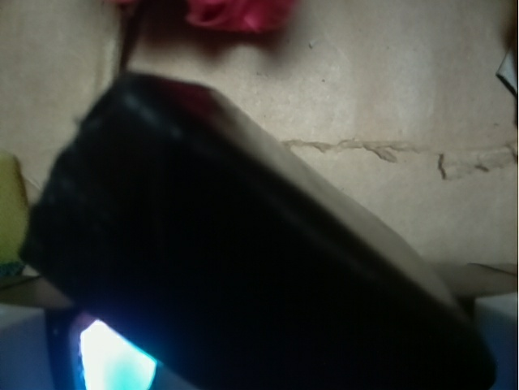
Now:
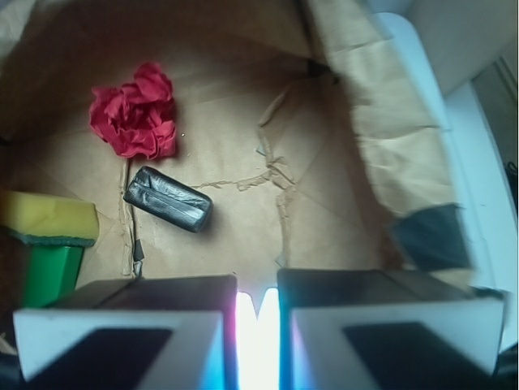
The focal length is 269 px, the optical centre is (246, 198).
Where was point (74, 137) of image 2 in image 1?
out of view
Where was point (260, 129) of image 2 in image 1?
[510, 23]
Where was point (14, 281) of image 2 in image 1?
out of view
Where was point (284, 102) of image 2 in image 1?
out of view
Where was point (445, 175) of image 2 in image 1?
out of view
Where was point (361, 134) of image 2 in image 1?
out of view
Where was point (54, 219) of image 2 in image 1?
out of view
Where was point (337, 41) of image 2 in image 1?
out of view
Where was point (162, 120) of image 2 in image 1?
out of view
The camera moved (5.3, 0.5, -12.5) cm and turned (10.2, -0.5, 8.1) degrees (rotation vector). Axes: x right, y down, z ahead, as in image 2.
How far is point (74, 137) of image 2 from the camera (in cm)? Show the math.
Same point in image 1: out of view, so can't triangulate
Estimated depth ~ 19.1 cm
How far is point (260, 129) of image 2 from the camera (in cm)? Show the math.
Same point in image 1: (510, 23)
Lens distortion: too large to triangulate
Estimated depth ~ 18.9 cm
